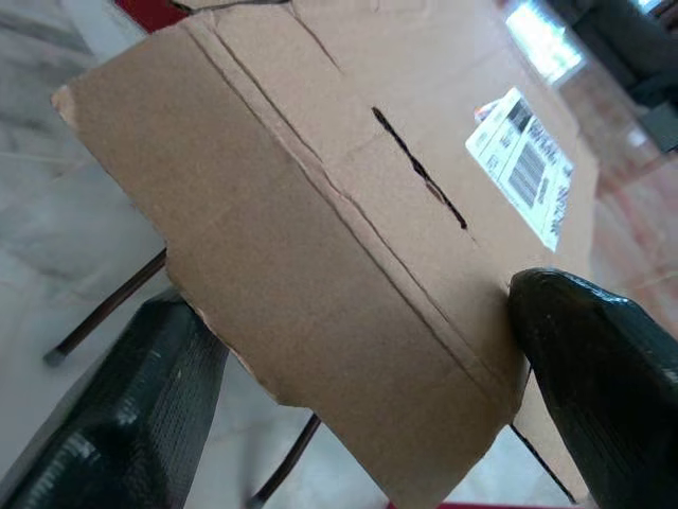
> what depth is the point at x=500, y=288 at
10.5 cm
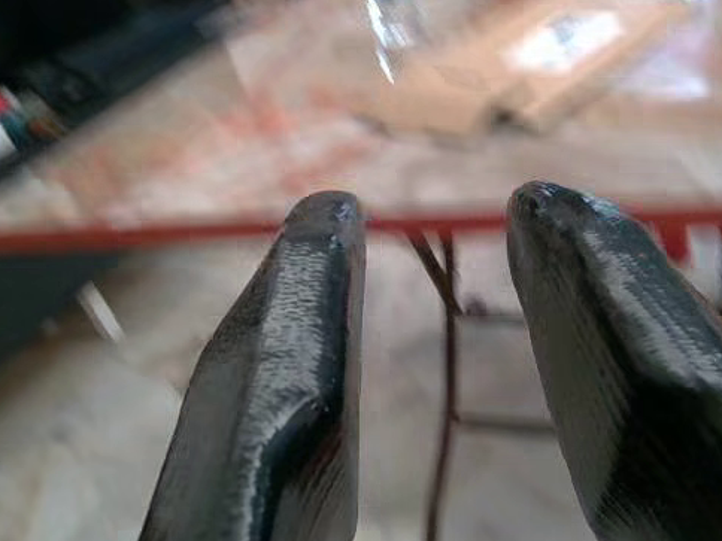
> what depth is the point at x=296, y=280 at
6.7 cm
